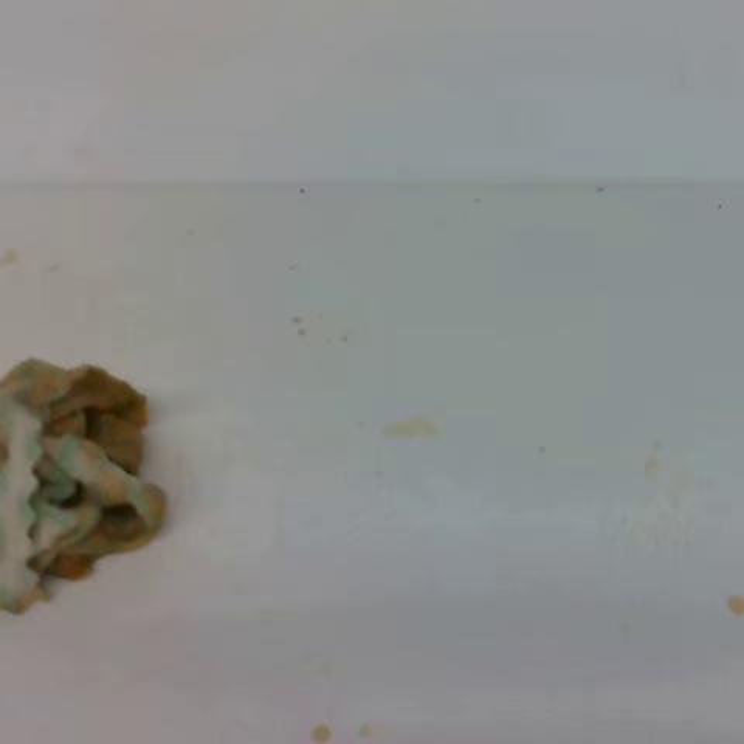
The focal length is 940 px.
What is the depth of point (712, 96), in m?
0.564
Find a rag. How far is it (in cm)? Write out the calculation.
Pixel: (70, 482)
Opposite edges: (83, 366), (83, 577)
Span in the image = 577 - 366 = 211 px
Physical span ~ 7.9 cm
Distance = focal length * physical span / span in the image = 940 * 7.9 / 211 = 35.2 cm
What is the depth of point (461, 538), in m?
0.362
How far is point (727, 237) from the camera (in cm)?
54.3
